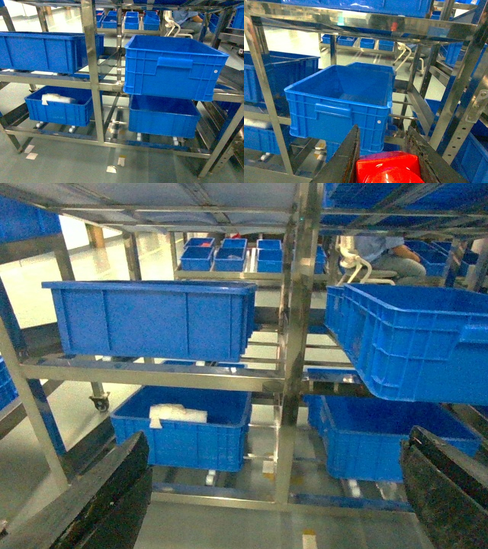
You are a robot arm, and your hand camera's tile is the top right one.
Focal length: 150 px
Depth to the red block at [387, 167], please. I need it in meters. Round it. 0.07 meters.
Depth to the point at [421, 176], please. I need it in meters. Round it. 0.07 meters.
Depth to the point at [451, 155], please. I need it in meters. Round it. 0.64 meters.
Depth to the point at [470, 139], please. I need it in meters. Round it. 0.67 meters.
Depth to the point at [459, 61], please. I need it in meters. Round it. 0.46 meters.
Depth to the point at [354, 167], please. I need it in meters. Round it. 0.08 meters.
